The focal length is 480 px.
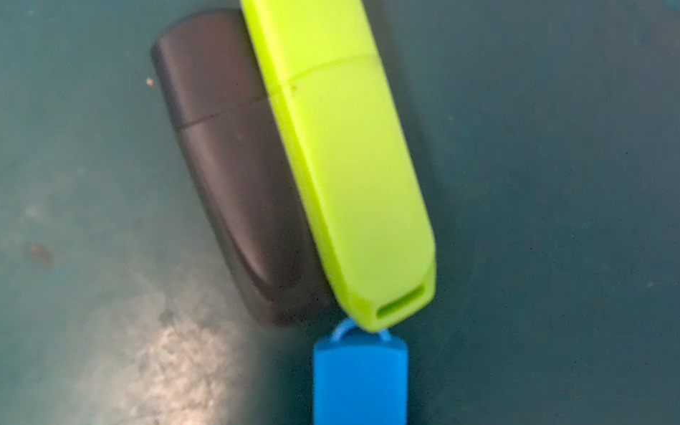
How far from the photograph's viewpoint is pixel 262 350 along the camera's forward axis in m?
0.093

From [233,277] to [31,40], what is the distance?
53 mm

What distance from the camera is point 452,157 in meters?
0.090

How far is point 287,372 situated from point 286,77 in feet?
0.170

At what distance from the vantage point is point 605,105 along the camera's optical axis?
90 millimetres

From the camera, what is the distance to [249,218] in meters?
0.080

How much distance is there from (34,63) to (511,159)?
3.48 inches

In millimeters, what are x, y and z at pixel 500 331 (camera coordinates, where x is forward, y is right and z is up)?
(94, 31, -21)

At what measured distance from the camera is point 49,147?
0.087 meters

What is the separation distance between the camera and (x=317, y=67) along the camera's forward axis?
0.075m

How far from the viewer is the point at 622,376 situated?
0.315 ft

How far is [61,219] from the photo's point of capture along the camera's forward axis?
89 mm

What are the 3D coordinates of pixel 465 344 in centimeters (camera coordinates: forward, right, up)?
(9.4, 2.4, -2.4)

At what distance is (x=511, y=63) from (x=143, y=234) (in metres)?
0.074

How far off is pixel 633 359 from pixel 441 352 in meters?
0.038

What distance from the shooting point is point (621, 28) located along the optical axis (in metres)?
0.089

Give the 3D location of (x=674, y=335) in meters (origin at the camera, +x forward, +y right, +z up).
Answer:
(0.095, 0.066, -0.023)
